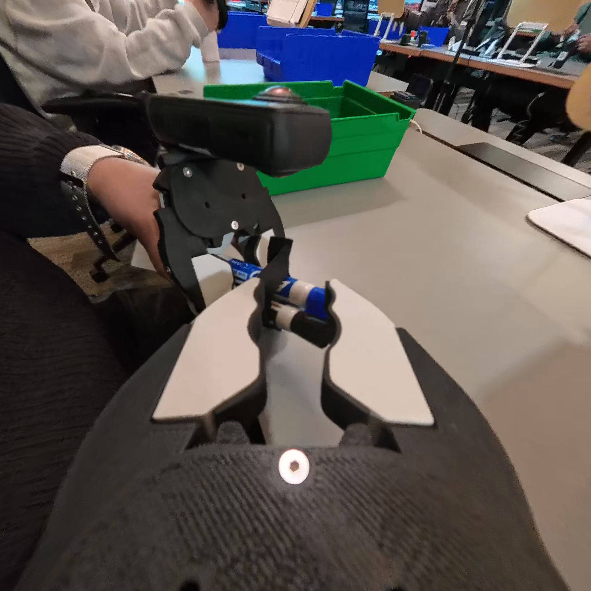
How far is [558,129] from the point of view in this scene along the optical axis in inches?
113.44

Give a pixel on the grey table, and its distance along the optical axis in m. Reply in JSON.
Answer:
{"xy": [448, 287], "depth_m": 0.286}

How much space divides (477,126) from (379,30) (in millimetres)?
1238

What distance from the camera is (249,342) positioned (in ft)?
0.28

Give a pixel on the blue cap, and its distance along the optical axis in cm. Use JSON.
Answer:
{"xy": [315, 295], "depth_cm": 15.3}

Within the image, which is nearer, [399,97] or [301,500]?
[301,500]

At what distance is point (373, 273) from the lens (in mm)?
296

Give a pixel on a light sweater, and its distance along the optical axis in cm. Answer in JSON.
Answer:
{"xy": [96, 41], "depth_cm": 62.0}

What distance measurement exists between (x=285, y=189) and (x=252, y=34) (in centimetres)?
119.1

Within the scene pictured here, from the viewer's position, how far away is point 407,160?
508 millimetres

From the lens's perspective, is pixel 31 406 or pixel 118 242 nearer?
pixel 31 406

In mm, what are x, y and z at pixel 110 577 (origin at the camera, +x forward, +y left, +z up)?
(37, 28, -42)

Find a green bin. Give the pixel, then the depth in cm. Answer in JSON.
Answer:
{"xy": [351, 153], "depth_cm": 38.9}

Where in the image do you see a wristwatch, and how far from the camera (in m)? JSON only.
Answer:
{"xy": [85, 161], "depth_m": 0.194}

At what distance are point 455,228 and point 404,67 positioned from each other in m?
2.49

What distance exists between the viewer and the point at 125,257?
1.26 metres

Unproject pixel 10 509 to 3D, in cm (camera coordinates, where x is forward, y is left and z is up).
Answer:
(12.8, 14.8, -11.1)

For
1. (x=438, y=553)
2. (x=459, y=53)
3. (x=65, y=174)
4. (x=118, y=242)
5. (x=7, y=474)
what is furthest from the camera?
(x=459, y=53)

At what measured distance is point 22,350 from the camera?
171mm

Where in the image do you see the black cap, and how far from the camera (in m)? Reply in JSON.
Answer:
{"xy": [307, 329], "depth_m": 0.147}

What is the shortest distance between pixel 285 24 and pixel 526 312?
1.20 meters

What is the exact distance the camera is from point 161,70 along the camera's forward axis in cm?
69.7

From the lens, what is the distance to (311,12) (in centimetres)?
81.7
